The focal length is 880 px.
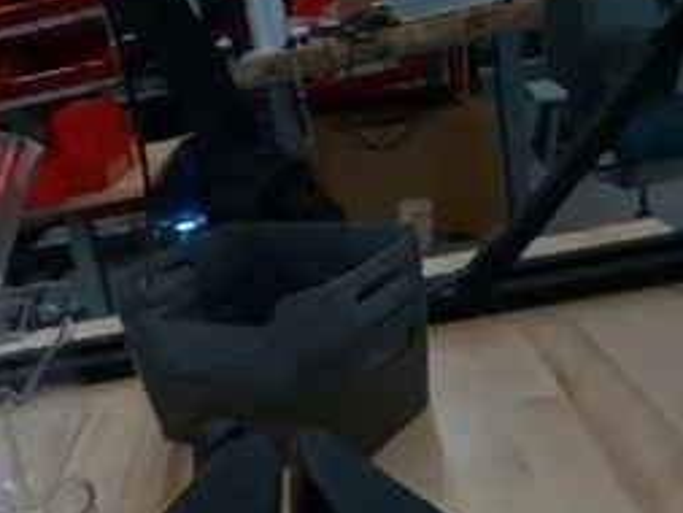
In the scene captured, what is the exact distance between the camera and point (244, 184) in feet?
2.301

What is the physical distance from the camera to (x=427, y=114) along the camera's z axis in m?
2.687

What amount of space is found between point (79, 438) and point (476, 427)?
0.997 ft

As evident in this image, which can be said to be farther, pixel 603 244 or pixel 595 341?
pixel 603 244

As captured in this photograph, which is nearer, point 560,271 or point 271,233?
point 271,233

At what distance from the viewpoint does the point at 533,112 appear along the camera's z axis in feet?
9.087

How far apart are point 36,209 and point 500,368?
1.661 metres

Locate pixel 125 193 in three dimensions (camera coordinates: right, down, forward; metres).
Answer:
(-0.526, -0.154, 2.091)

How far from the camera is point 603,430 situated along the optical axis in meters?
0.567

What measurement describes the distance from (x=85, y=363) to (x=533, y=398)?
1.295 ft

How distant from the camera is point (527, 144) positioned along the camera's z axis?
2627 millimetres

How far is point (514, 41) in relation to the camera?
8.192 ft

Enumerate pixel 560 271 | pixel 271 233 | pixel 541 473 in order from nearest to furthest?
pixel 541 473 → pixel 271 233 → pixel 560 271

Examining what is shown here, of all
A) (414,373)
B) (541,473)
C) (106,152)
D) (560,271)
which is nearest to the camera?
(541,473)

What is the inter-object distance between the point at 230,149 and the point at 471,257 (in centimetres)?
28.6

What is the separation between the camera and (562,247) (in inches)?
34.66

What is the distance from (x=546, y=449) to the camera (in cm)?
55.4

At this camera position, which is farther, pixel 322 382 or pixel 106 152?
pixel 106 152

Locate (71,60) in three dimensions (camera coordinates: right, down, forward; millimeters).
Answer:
(-1116, -809, 3555)

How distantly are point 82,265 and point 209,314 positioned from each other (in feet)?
6.147

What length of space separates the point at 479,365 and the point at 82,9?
3236 millimetres

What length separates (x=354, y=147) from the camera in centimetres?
272.1

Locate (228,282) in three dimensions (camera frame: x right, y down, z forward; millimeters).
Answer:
(-91, 21, 694)
